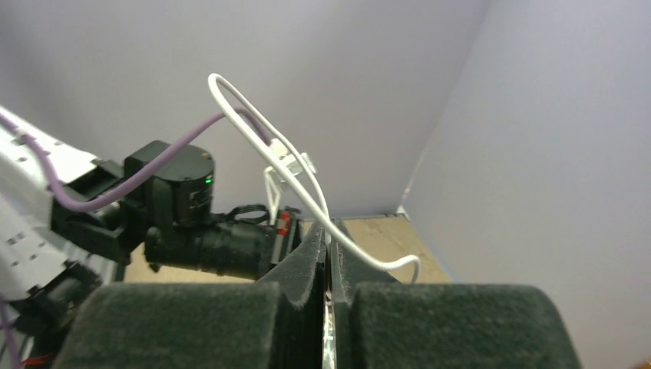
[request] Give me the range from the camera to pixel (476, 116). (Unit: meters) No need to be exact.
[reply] 0.75 m
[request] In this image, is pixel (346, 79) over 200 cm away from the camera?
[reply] no
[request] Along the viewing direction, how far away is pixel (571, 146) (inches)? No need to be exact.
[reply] 22 in
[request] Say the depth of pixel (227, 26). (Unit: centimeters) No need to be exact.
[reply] 59 cm
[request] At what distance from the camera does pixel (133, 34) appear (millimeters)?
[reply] 553 mm
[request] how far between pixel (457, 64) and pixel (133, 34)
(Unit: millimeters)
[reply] 672 mm
